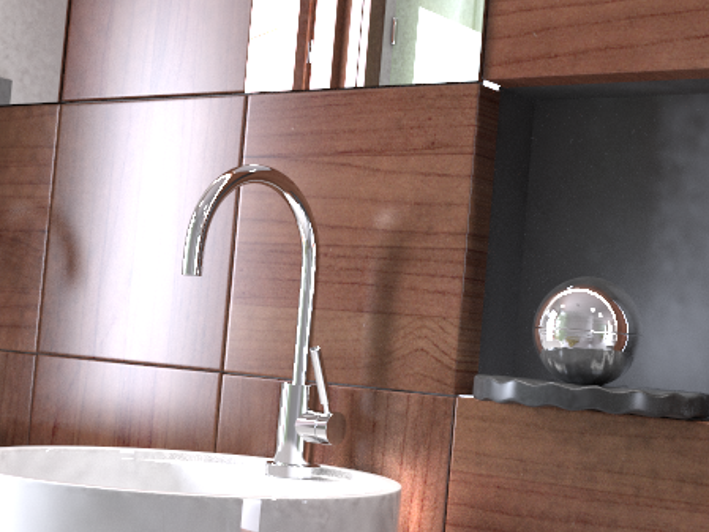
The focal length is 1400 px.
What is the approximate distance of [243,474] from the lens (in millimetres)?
1448

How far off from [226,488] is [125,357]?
0.96ft

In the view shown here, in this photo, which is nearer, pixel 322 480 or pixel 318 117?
pixel 322 480

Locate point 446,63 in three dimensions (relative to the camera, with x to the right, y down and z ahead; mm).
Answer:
(94, -207, 1434)

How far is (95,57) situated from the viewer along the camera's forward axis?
1769mm

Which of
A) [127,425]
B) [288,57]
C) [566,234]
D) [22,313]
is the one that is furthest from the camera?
[22,313]

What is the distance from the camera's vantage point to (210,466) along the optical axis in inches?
58.6

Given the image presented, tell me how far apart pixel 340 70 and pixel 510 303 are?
12.3 inches

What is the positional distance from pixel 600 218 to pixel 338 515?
46 centimetres

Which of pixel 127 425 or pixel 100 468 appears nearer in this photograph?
pixel 100 468

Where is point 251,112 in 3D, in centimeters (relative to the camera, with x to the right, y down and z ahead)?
(-12, -17, 160)

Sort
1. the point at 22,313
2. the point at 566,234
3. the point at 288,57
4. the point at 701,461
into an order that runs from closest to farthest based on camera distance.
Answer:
the point at 701,461 < the point at 566,234 < the point at 288,57 < the point at 22,313

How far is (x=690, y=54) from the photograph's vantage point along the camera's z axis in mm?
1273

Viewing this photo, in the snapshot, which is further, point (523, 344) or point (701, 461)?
point (523, 344)

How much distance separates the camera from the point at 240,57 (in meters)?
1.62

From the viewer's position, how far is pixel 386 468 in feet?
4.71

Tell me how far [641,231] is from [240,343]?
0.47 meters

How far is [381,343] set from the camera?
4.78 feet

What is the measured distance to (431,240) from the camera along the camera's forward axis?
56.3 inches

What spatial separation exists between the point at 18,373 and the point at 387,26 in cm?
68

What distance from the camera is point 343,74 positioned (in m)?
1.52

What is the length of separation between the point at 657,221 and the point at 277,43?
1.57 feet

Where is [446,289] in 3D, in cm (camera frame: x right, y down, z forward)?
(9, 2, 141)
